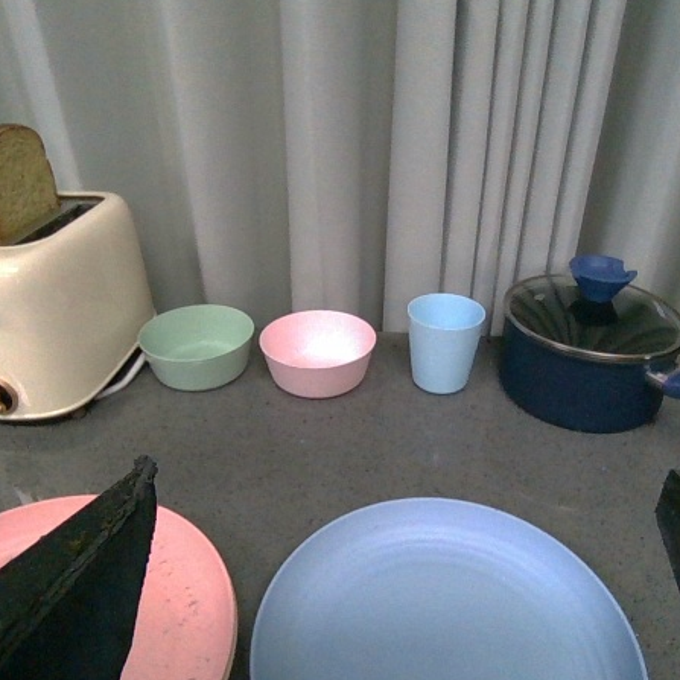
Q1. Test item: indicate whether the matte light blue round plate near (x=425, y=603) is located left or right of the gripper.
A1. right

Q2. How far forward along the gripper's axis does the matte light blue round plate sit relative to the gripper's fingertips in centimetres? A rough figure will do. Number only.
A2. 18

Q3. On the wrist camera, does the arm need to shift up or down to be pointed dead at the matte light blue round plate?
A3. down

